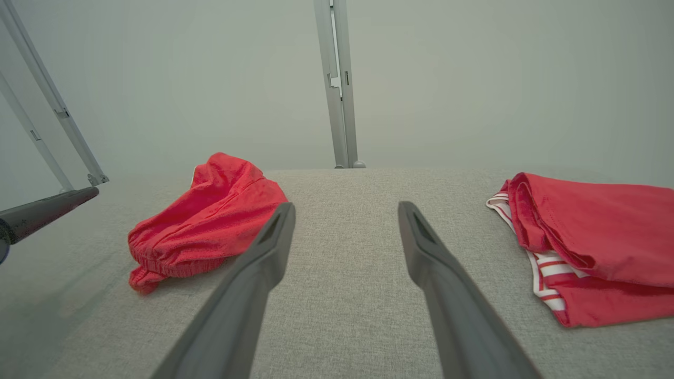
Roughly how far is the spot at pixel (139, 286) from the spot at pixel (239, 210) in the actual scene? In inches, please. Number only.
4.7
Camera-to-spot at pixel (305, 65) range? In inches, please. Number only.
27.3
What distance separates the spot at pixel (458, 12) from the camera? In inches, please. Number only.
22.8
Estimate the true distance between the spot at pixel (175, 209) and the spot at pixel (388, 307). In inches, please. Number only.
9.1
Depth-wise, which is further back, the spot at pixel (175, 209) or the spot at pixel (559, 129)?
spot at pixel (559, 129)
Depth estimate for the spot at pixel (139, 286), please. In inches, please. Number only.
9.8
